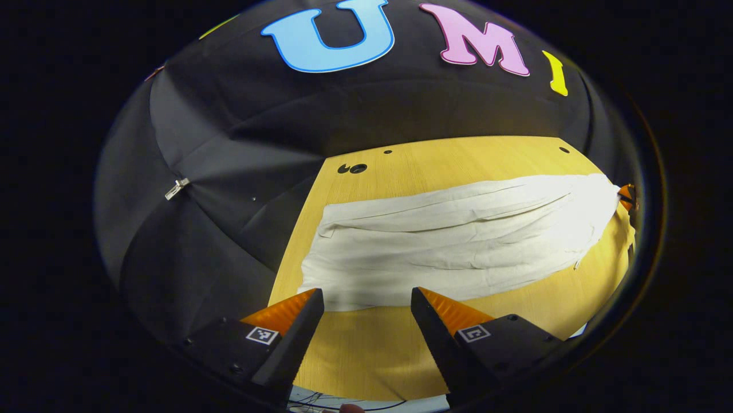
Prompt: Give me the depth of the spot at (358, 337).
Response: Roughly 0.182 m

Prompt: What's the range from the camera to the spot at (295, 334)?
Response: Roughly 0.073 m

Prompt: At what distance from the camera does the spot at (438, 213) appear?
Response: Roughly 0.318 m

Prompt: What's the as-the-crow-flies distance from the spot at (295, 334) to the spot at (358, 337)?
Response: Roughly 0.157 m

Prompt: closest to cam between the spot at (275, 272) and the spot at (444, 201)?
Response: The spot at (444, 201)

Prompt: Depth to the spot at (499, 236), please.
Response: Roughly 0.236 m

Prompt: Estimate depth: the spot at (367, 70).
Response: Roughly 0.345 m

